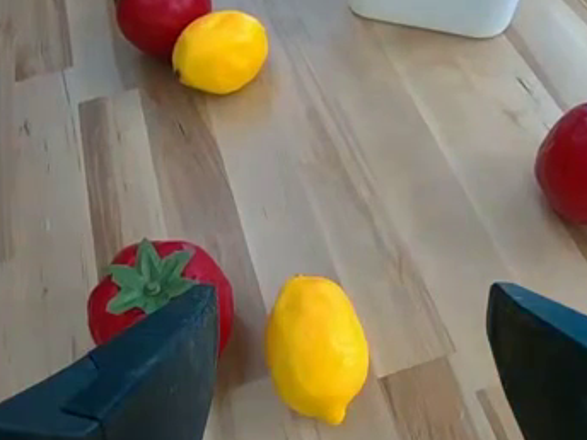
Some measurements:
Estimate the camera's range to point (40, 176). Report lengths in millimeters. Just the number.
365
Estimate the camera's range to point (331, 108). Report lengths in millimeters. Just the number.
375
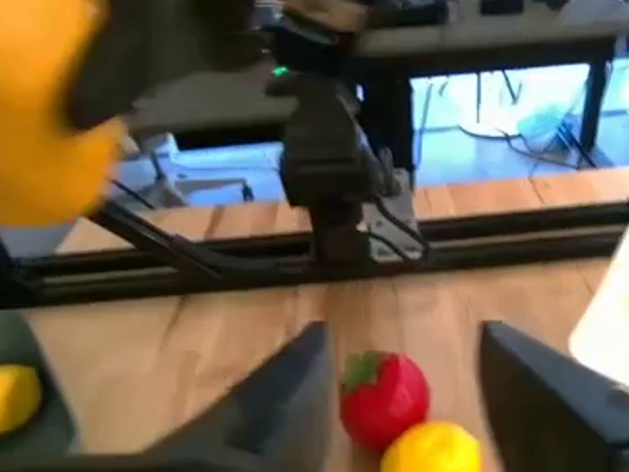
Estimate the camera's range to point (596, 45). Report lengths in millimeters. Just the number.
744
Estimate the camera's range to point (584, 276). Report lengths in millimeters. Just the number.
511
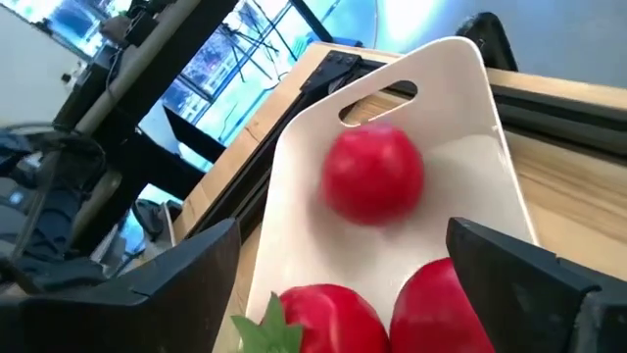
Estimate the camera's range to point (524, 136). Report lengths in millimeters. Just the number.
201
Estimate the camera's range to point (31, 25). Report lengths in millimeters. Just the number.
2009
